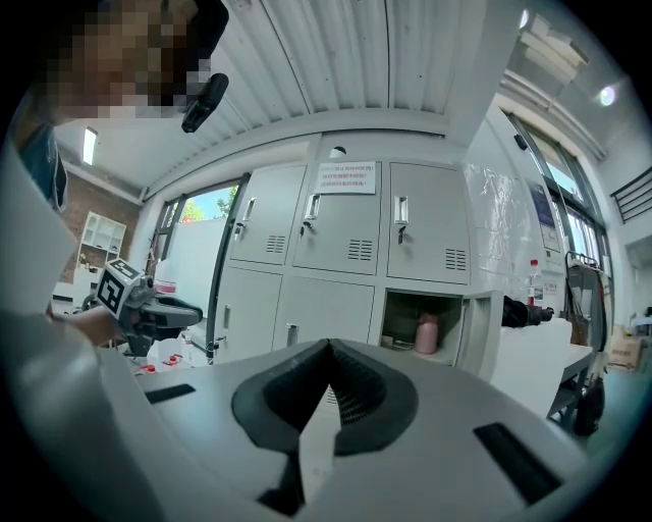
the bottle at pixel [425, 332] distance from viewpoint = 46.2 cm
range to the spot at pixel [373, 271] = 43.9 cm
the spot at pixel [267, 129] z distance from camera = 131.7 cm
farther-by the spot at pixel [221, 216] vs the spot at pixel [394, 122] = 68.6 cm
